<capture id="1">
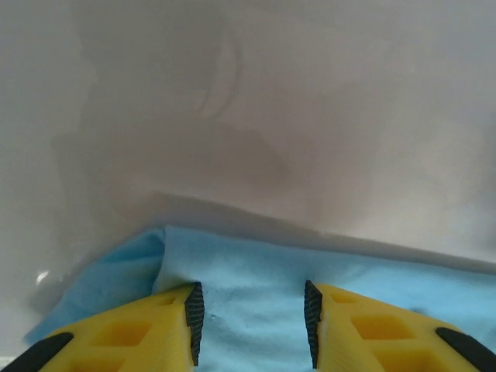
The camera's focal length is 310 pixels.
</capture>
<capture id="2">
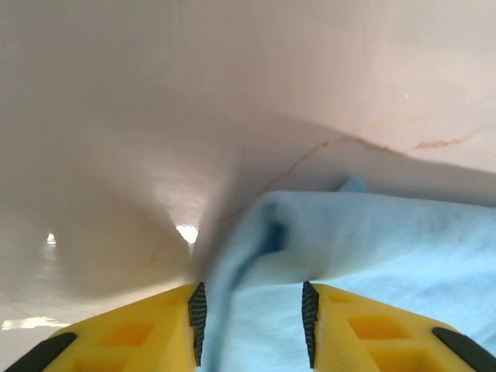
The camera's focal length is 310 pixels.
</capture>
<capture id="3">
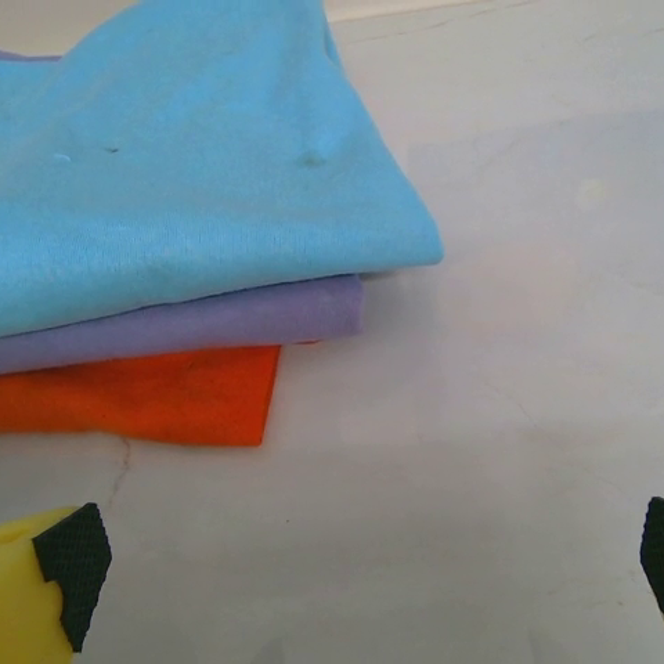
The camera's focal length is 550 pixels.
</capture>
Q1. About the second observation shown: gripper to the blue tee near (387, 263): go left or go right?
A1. right

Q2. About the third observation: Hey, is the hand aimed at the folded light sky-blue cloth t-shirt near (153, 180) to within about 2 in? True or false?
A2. false

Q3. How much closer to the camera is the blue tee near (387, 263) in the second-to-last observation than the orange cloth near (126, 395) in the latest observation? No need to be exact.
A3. 2 in

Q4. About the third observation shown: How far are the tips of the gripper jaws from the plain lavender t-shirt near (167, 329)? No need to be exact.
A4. 4 in

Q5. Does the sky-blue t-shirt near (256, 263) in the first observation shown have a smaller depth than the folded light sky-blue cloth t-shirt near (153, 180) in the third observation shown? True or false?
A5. true

